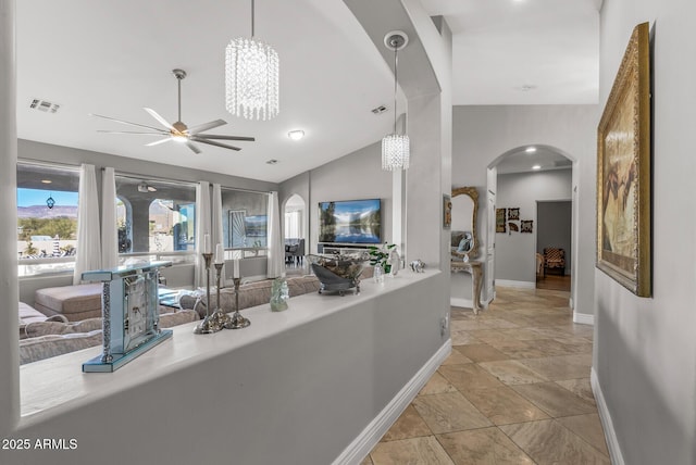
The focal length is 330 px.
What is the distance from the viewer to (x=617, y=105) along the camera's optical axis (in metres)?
1.77

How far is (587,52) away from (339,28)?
103 inches

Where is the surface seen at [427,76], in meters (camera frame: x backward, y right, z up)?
(-3.08, 0.74, 1.45)

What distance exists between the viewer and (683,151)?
1.01m

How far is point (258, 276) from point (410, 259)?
6.13 m

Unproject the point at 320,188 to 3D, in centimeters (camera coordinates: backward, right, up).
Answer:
(-880, -73, 117)

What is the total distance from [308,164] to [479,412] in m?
7.03

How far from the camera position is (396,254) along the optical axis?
280 centimetres

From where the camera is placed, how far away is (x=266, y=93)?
2197mm

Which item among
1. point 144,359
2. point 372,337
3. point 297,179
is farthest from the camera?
point 297,179

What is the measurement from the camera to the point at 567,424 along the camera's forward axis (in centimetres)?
221

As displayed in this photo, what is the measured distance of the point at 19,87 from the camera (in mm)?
3621

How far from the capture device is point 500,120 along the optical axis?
204 inches

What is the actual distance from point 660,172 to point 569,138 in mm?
4289

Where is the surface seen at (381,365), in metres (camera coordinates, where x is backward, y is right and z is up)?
(-2.04, 0.20, -0.82)

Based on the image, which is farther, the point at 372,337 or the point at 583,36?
the point at 583,36

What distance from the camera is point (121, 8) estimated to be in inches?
112

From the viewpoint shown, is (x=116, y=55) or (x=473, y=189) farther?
(x=473, y=189)

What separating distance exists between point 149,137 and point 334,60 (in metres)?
3.32

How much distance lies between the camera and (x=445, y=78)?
132 inches

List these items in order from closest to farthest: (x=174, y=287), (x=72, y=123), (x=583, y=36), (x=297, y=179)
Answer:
(x=583, y=36)
(x=72, y=123)
(x=174, y=287)
(x=297, y=179)

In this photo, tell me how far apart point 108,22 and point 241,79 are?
1.96 m

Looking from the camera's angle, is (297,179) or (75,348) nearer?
(75,348)
